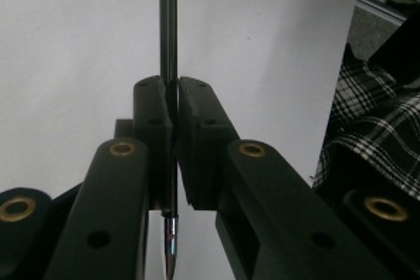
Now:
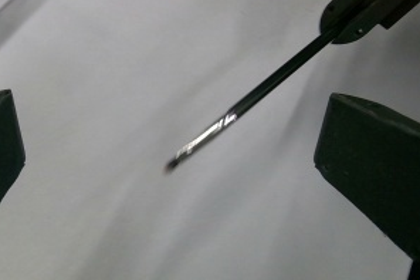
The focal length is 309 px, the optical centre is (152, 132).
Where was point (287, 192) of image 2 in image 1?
hidden
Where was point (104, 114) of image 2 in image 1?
[5, 74]
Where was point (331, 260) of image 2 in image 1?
hidden
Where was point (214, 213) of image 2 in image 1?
hidden
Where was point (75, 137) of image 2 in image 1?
out of view
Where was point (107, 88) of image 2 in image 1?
[6, 46]
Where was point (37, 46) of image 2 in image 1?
out of view
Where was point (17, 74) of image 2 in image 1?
out of view
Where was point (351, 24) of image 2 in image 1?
moved
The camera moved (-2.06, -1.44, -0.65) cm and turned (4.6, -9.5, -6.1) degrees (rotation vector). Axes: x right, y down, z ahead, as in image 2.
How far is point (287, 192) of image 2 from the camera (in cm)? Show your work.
Same point in image 1: hidden, so can't triangulate
Estimated depth ≈ 18.0 cm
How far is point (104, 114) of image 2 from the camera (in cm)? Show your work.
Same point in image 1: (5, 74)
Lens distortion: small
Without the rotation = (5, 74) rotated by (-4.6, 9.5, 6.1) degrees = (70, 90)
Disparity in x = 70 - 104 = -34 px
Pixels from centre = 70 - 152 = -82 px
Depth = (focal length * move right - pixels from centre * move ahead) / disparity = (309 * (-2.06) - (-82) * (-0.65)) / (-34) = (-636.54 - 53.3) / (-34) = -689.84 / (-34) = 20.3 cm
